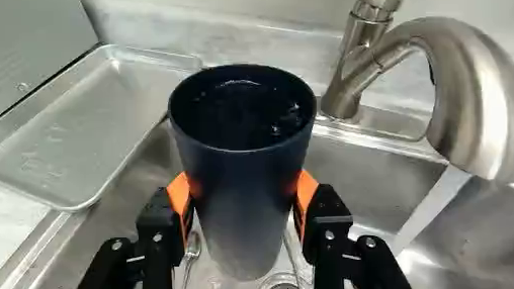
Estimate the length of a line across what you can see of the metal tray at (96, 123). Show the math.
True span ≈ 33.2 cm
Edge pixels: (12, 186), (186, 56)
Apparent span = √((186 - 12)² + (186 - 56)²) = 217 px
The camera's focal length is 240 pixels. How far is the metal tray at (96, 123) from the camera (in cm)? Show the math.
Depth = focal length · true span / apparent span = 240 · 33.2 / 217 = 36.7 cm
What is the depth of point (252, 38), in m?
0.430
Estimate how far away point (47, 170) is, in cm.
32.4
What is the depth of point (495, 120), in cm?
12.1
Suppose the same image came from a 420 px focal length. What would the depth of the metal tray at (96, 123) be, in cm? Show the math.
Depth = focal length · true span / apparent span = 420 · 33.2 / 217 = 64.3 cm
